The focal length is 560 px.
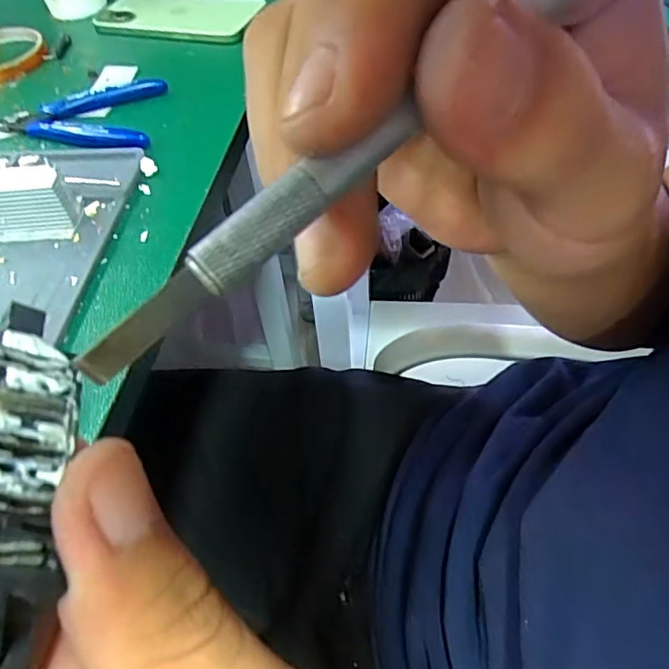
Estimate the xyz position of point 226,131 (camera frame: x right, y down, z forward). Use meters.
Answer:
(-0.076, -0.143, 0.396)

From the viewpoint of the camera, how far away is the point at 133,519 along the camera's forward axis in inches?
3.09

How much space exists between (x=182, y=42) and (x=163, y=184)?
196 mm

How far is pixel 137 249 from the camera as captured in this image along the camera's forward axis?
1.019 feet

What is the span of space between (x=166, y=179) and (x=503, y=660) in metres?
0.32

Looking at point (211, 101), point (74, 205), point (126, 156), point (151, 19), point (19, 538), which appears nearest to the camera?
point (19, 538)

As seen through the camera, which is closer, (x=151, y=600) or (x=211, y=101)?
(x=151, y=600)

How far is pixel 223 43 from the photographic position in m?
0.46

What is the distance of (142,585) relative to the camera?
0.08 metres

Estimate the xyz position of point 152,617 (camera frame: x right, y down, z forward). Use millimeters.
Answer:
(-24, 37, 75)

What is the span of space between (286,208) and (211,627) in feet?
0.19

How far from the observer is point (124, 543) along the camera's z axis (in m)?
0.08

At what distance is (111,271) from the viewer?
30.0cm

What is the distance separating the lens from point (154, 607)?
7.5 cm

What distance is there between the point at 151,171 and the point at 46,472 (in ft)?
1.01

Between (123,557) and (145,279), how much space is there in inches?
9.40

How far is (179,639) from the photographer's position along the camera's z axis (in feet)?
0.25

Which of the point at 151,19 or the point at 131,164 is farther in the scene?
the point at 151,19

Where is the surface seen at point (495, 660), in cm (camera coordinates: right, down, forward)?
(7.4, 15.0, 26.1)

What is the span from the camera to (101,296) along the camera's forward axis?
11.41 inches

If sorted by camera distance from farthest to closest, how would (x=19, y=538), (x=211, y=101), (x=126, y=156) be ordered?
(x=211, y=101) → (x=126, y=156) → (x=19, y=538)

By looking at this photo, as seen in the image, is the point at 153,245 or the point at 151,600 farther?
the point at 153,245
